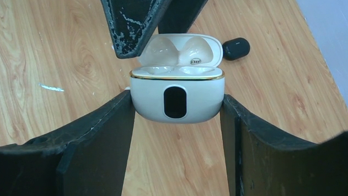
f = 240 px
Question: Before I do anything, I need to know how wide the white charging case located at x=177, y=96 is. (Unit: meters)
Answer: 0.050 meters

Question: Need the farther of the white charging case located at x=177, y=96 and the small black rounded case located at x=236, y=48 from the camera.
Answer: the small black rounded case

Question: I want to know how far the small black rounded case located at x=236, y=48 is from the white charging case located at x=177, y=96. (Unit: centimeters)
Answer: 34.7 centimeters

